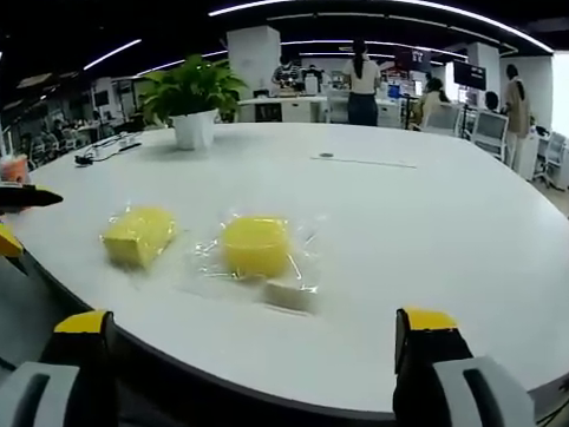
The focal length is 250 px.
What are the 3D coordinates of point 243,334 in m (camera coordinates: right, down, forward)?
(-0.034, 0.109, 0.202)

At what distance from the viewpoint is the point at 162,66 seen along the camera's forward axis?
15.808 feet

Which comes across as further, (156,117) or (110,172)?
(156,117)

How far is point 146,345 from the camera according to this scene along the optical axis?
0.593 ft

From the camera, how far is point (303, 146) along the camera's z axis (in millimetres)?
752

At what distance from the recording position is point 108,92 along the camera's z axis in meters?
4.248

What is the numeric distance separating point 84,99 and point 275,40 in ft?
16.802

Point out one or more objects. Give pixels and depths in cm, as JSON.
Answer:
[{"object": "rounder block", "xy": [255, 245], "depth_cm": 25.4}, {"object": "white round table", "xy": [443, 221], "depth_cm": 34.9}, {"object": "potted plant", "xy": [190, 100], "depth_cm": 69.1}, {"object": "rectangular block", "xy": [138, 236], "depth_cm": 26.2}, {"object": "small pale block", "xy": [290, 295], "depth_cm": 24.3}]

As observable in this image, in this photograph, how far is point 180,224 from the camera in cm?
36.8

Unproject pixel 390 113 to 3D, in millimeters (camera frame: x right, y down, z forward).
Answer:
(1391, -1253, 2815)

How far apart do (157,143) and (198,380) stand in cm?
105.6

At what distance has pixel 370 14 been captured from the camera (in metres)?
3.659

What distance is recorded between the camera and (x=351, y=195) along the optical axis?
1.453 feet

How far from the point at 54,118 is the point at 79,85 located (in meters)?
1.226

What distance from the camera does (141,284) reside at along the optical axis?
9.79 inches

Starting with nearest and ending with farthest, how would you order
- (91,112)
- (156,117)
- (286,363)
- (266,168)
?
(286,363), (266,168), (156,117), (91,112)

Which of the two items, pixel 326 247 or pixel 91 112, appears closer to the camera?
pixel 326 247

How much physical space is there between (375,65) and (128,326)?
3022 mm
